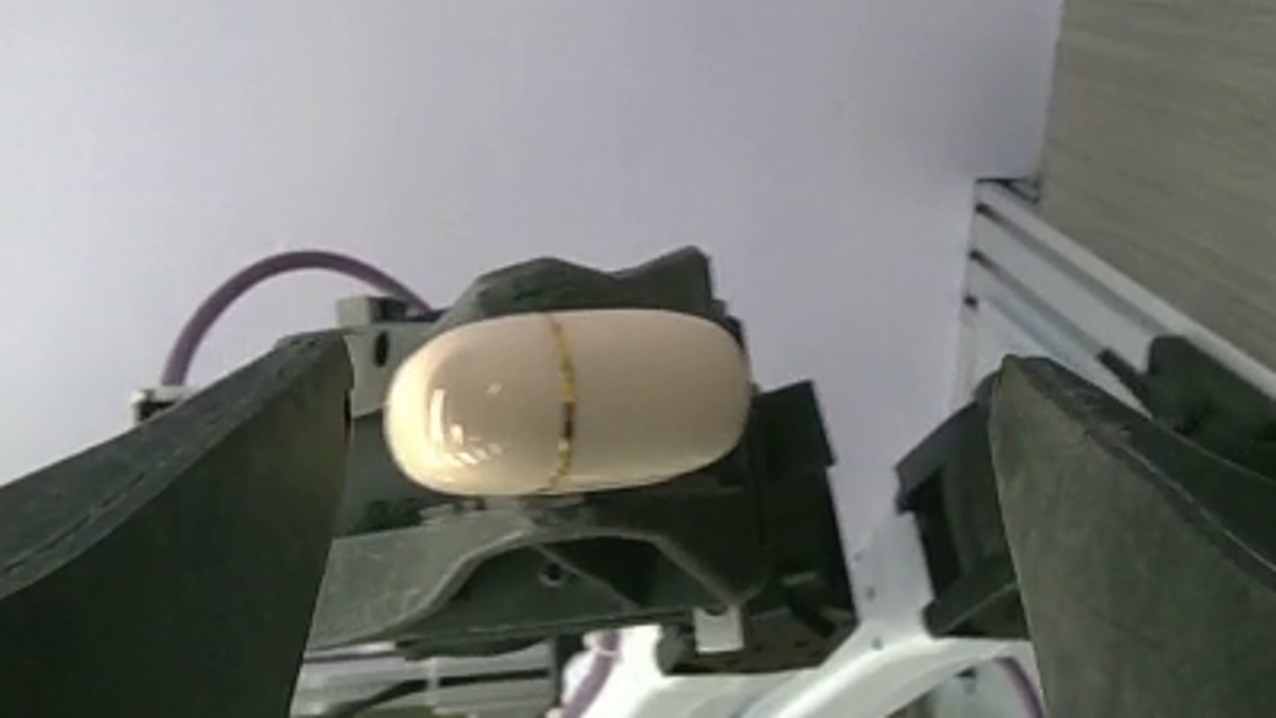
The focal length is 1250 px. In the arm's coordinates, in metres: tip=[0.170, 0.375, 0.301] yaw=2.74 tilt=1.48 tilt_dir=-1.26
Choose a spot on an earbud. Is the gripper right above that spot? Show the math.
Earbud: pixel (527, 403)
Spot straight below the gripper: right of the image
Offset right in the image ≈ -0.001 m
Offset up in the image ≈ -0.002 m
Image right, in the arm's axes = (cos(yaw), sin(yaw)) = (cos(2.74), sin(2.74)) = (-0.920, 0.391)
Image up, in the arm's axes = (-sin(yaw), cos(yaw)) = (-0.391, -0.920)
Move = offset right × image right + offset up × image up = -0.001 × (-0.920, 0.391) + (-0.002) × (-0.391, -0.920) = (0.002, 0.001) m
New position = tip + move = (0.170, 0.375) + (0.002, 0.001) = (0.172, 0.376) m
Length of the move = √(0.002² + 0.001²) = 0.002 m
Lined up (within 0.02 m)? 0.002 < 0.02, so yes
